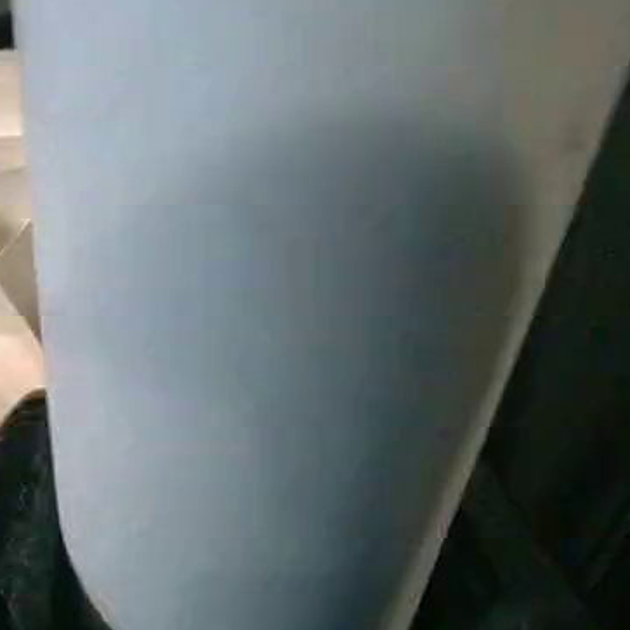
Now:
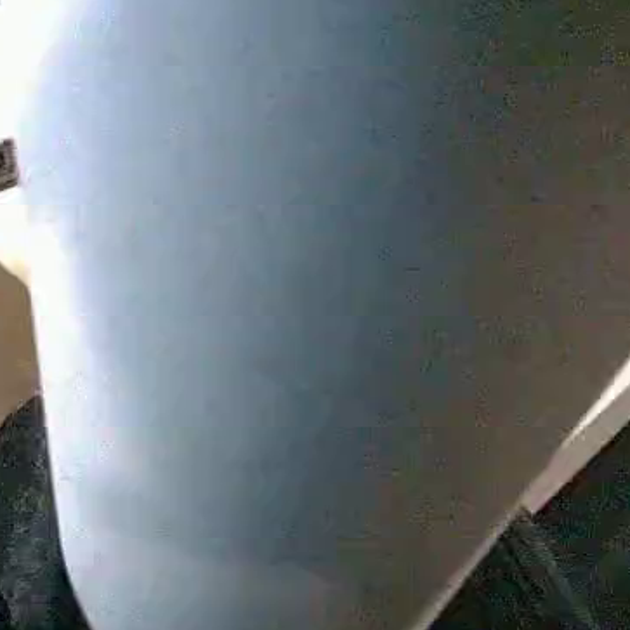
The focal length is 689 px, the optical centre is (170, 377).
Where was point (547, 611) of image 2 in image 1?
on the gripper
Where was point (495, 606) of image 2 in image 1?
on the gripper
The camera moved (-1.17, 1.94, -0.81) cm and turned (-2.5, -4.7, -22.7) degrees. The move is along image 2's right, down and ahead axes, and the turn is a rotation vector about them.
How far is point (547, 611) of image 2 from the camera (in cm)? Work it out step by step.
Same point in image 1: it moves with the camera, so can't triangulate
Estimated depth ≈ 6.7 cm
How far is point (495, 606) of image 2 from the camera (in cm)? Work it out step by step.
Same point in image 1: it moves with the camera, so can't triangulate
Estimated depth ≈ 7.0 cm
